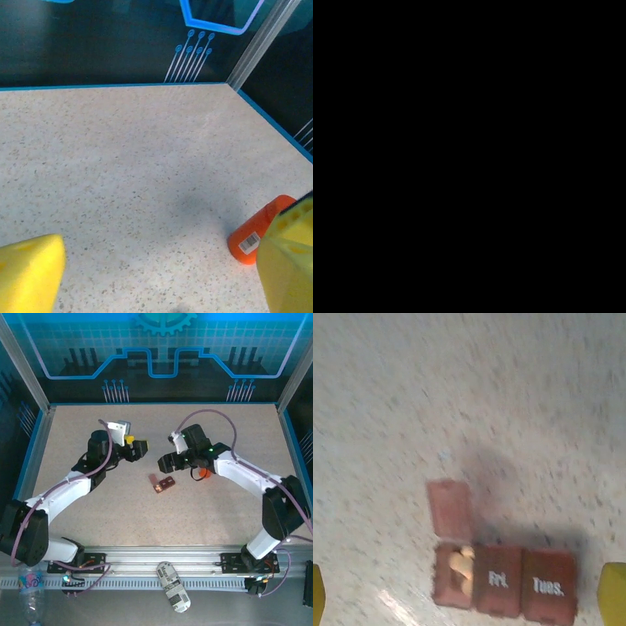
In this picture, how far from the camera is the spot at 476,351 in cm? The spot at 476,351 sits about 26.4 centimeters away.
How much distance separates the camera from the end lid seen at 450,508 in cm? Estimated at 21.9 centimeters.
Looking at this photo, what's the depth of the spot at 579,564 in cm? 22.0 centimeters from the camera.
